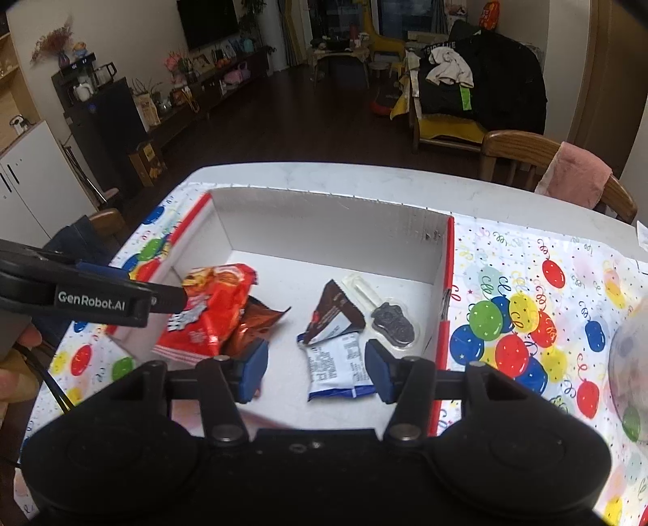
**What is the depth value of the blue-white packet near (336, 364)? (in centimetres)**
~28.0 cm.

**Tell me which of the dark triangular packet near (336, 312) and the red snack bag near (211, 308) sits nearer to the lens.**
The red snack bag.

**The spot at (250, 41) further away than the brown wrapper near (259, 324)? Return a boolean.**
True

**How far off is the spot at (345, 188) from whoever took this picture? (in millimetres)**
~483 mm.

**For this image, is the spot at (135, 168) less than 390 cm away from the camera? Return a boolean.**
True

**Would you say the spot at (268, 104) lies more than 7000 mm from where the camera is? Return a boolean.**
False

